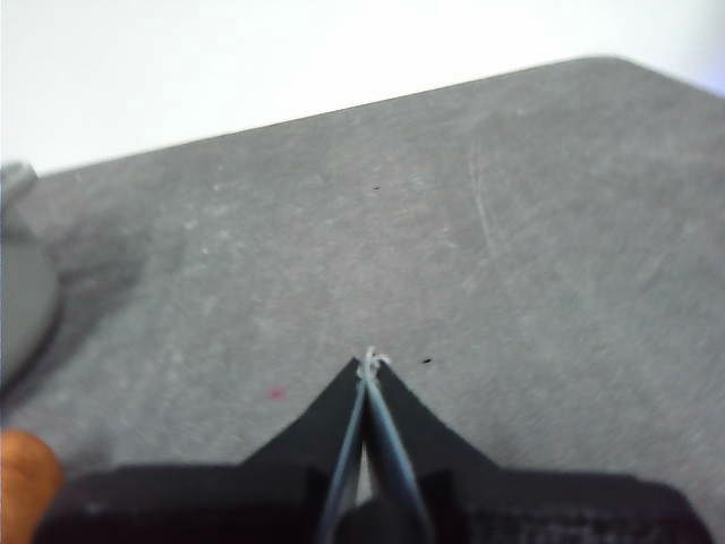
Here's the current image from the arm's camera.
Give the 3D distance separating the spot at [659, 94] and the spot at [186, 147].
Answer:
60 cm
how far the spot at [31, 121] from the spot at [133, 168]
Answer:
15 cm
distance camera the spot at [133, 168]
Answer:
69 cm
Based on this photo, what's the distance between the spot at [225, 404] and the spot at [100, 277]?
Answer:
23 cm
From where the camera sits, does the spot at [186, 147] lie nearer than the spot at [659, 94]?
Answer:
no
Okay, the spot at [173, 134] versus the spot at [100, 277]: which one's closer to the camera?
Answer:
the spot at [100, 277]
Guess how far the spot at [31, 121] is from the lens.
Answer:
69 cm
